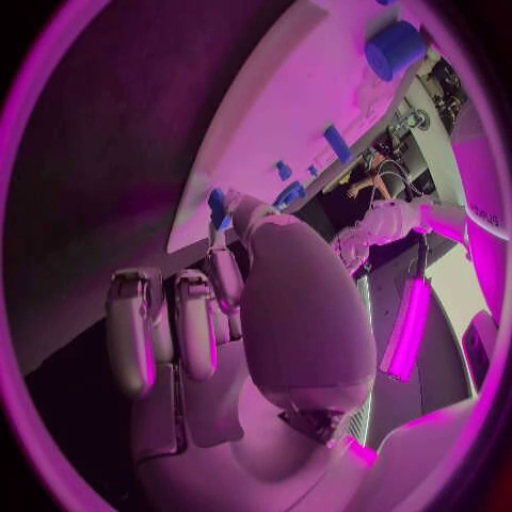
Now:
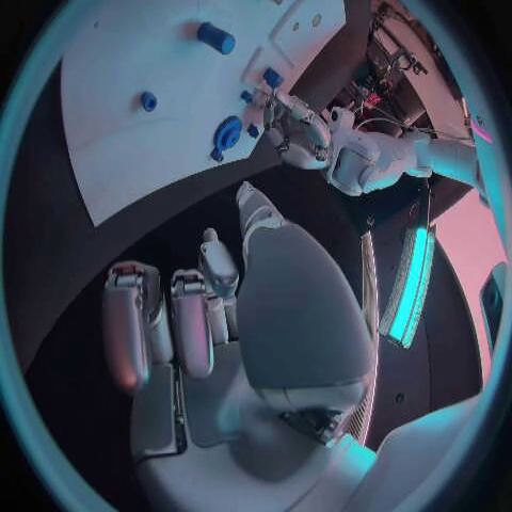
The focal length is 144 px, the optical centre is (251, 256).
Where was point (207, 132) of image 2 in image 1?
[278, 192]
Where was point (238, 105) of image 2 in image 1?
[303, 174]
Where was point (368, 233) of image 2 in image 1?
[364, 277]
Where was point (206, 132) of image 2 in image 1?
[277, 192]
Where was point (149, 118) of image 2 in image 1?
[264, 178]
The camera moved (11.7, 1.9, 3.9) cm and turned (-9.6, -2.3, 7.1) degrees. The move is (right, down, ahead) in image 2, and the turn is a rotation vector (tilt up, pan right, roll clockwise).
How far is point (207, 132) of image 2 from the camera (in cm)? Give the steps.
Match in image 1: (278, 192)
Lens distortion: too large to triangulate
Depth ≈ 19.7 cm
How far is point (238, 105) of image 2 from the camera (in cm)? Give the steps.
Match in image 1: (303, 174)
Lens distortion: too large to triangulate
Depth ≈ 19.3 cm
